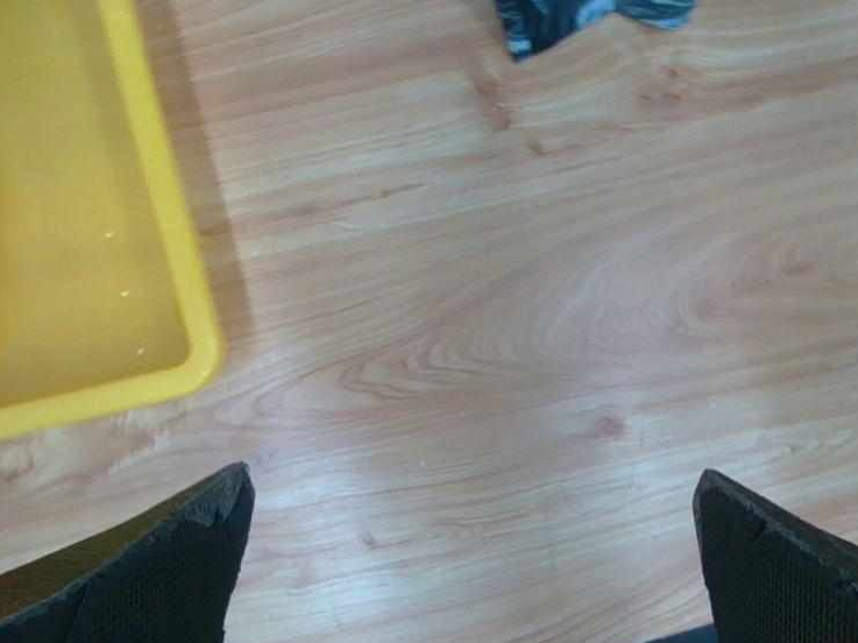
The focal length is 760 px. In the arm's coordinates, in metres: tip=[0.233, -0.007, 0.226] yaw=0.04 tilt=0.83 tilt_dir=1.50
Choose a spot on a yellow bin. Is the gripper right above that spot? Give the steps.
Yellow bin: at (94, 339)
Going straight down, the gripper lands at: (423, 403)
Error right in the image: about -0.152 m
Error up in the image: about 0.030 m
Image right, in the arm's axes = (cos(yaw), sin(yaw)) = (cos(0.04), sin(0.04)) = (0.999, 0.040)
Image up, in the arm's axes = (-sin(yaw), cos(yaw)) = (-0.040, 0.999)
Move = error right * image right + error up * image up = -0.152 * (0.999, 0.040) + 0.030 * (-0.040, 0.999) = (-0.153, 0.024) m
Target = tip + move = (0.233, -0.007) + (-0.153, 0.024) = (0.080, 0.017) m
Length of the move = sqrt((-0.153)^2 + 0.024^2) = 0.155 m
Lined up (within 0.02 m)? 0.155 >= 0.02, so no
